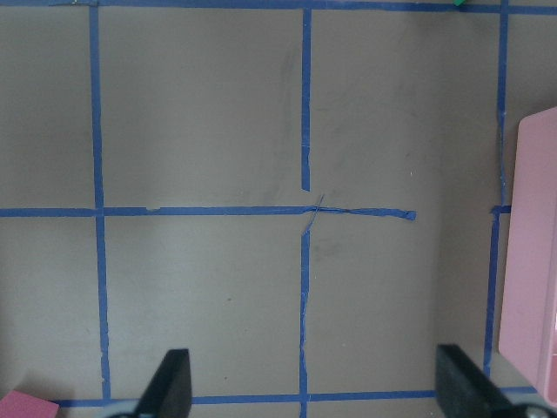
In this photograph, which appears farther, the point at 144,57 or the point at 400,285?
the point at 400,285

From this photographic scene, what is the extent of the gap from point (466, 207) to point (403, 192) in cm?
8.1

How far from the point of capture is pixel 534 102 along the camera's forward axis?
1.587 ft

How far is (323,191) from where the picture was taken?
48.3 centimetres

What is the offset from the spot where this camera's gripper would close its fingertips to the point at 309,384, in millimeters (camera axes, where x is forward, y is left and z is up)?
(343, -25, -159)

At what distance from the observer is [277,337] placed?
19.55 inches

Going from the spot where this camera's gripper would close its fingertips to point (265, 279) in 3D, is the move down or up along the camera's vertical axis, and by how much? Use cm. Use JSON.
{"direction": "down", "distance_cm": 2.5}

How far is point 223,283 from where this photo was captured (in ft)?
1.60

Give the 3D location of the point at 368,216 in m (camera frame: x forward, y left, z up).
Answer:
(0.488, -0.107, -0.007)

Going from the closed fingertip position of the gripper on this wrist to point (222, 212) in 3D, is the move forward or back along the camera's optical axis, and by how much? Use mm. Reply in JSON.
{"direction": "forward", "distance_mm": 319}

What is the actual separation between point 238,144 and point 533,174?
335 millimetres

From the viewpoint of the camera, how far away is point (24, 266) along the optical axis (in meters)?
0.47

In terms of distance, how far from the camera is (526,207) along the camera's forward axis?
0.46 m

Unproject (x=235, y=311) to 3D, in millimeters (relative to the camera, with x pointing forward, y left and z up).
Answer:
(491, 54, -123)

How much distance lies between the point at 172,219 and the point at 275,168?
0.444 ft

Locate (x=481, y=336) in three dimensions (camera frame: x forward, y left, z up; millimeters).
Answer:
(508, -254, -159)

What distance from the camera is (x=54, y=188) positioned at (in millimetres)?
468

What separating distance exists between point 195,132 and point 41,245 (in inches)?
8.82

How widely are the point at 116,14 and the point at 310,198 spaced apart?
0.30m

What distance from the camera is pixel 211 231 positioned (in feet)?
1.58

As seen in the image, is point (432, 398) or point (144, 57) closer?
point (144, 57)

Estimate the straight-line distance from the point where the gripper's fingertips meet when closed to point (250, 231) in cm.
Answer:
32.8

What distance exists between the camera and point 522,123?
47.7 cm

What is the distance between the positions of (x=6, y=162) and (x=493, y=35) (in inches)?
23.05
